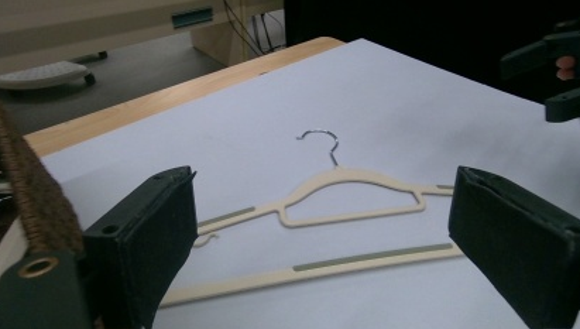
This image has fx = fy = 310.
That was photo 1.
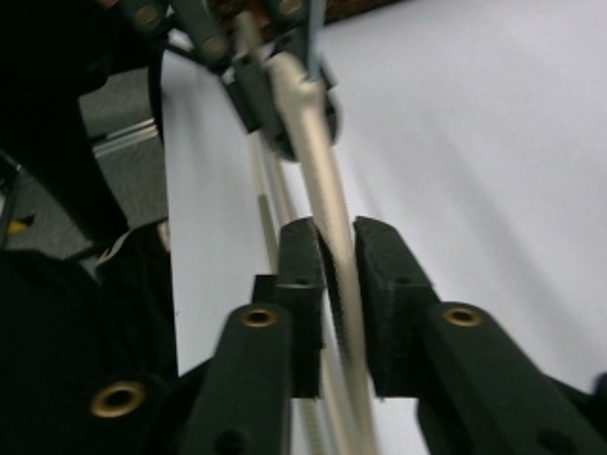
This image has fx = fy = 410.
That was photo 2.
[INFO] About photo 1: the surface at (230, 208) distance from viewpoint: 31.1 cm
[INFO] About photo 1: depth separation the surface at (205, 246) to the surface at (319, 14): 106.0 cm
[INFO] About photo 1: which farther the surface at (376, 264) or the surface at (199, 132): the surface at (199, 132)
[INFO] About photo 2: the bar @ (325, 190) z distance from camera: 9.4 cm
